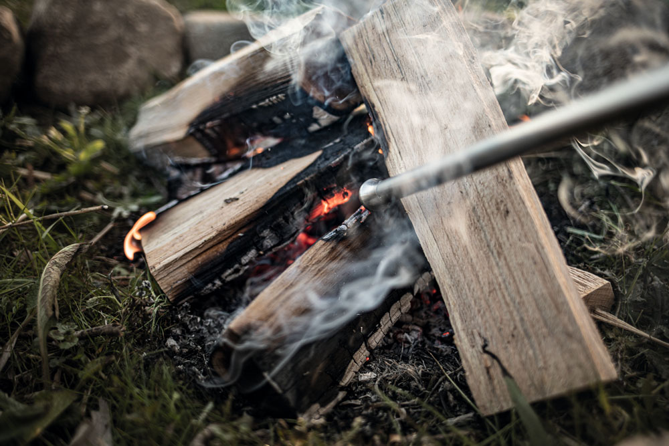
Edge to edge, the split firewood log @ (254,93) spans 3.2 in.
Of the split firewood log @ (254,93) and the dry leaf @ (51,298), the more remote from the camera is the split firewood log.
As the crow flies, the split firewood log @ (254,93) to the charred log @ (254,210) is 4.8 in.
